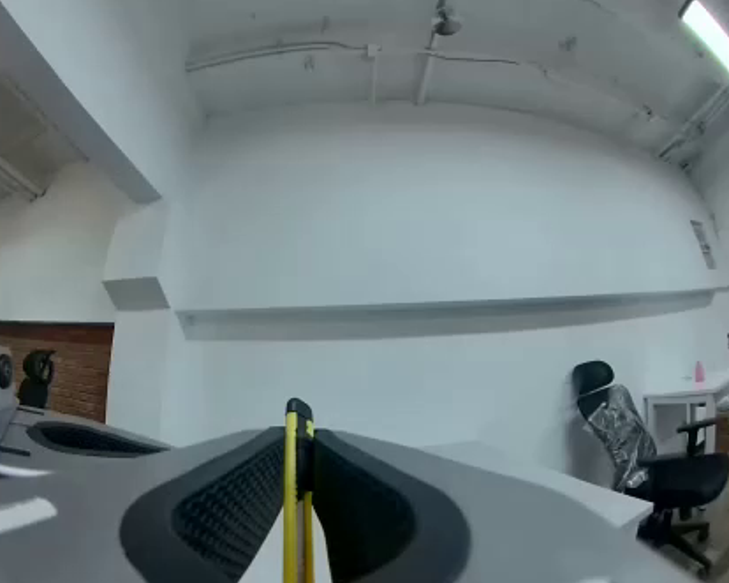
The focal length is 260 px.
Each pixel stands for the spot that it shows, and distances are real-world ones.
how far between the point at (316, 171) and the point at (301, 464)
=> 5.4 ft
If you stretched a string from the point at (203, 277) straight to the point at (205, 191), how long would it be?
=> 2.0 ft
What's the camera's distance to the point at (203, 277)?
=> 4.1 ft
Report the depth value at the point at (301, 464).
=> 0.3 ft
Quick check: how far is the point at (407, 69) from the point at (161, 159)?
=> 5.6 ft
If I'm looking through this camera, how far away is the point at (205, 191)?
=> 4.6 ft
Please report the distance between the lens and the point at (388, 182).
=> 5.0 ft
